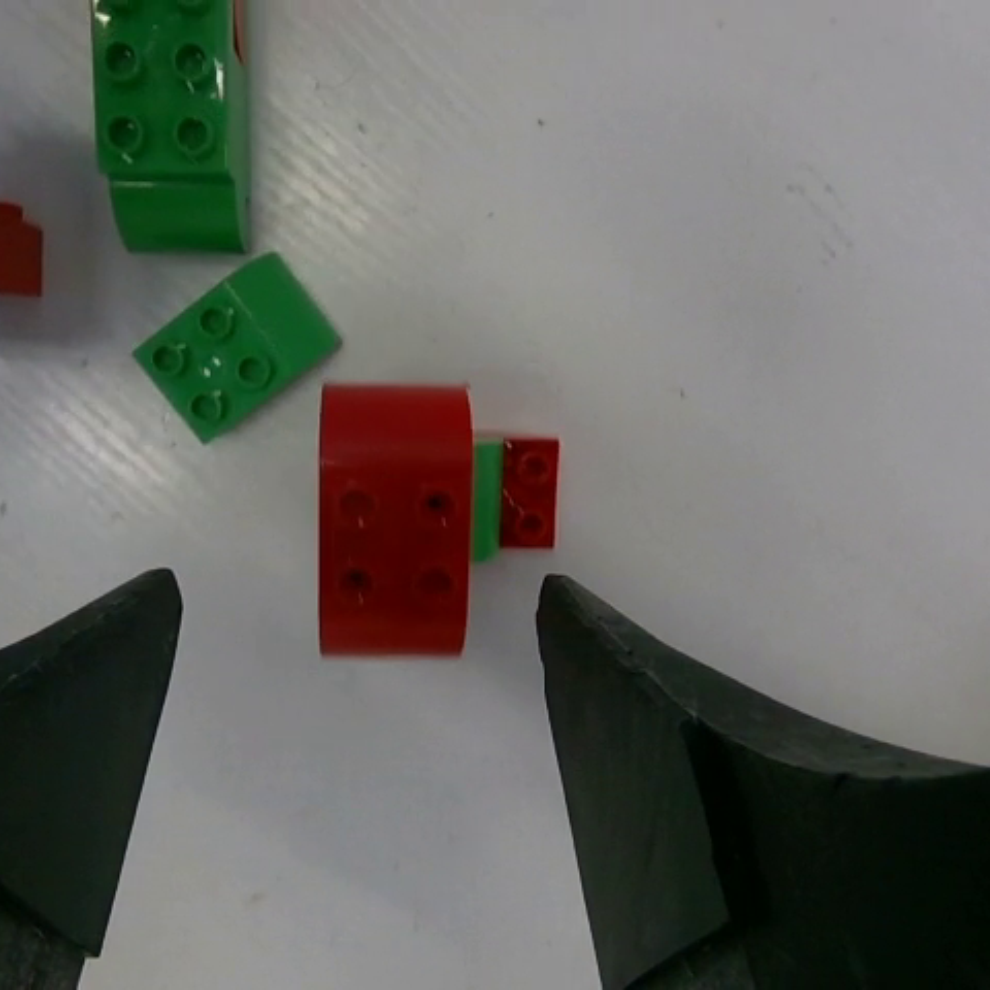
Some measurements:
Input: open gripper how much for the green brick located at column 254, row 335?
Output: around 31 mm
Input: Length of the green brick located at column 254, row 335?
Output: around 48 mm
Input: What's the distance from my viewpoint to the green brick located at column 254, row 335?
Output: around 214 mm
